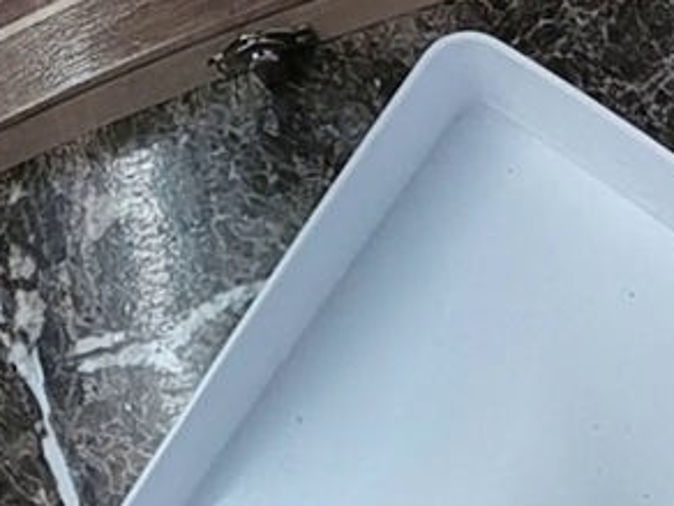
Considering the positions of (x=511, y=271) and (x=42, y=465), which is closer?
(x=511, y=271)

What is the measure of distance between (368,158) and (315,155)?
4.1 centimetres

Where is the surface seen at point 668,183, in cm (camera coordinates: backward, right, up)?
(-14.3, 6.3, 1.4)

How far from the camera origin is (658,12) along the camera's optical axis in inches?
6.97

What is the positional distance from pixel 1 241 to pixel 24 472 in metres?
0.063

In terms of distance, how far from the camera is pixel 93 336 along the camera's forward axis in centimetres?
19.6

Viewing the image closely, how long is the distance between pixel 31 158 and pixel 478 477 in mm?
143

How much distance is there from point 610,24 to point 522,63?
0.053m

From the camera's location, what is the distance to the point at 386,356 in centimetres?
17.7

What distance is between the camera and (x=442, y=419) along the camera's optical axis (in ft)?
0.564

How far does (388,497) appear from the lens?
6.77 inches

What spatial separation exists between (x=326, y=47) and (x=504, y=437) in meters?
0.103

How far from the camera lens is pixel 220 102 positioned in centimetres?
19.8

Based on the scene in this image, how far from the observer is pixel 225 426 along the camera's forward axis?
174mm

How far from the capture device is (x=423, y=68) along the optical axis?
0.147 metres

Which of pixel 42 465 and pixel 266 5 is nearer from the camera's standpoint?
pixel 266 5

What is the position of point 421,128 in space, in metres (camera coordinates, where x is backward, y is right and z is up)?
(-0.166, 0.018, 0.026)

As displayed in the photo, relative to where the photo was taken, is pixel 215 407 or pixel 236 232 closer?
pixel 215 407

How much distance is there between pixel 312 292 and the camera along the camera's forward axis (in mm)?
171

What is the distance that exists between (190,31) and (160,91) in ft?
0.079

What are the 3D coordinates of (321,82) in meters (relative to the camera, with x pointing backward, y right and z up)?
(-0.192, -0.004, 0.042)
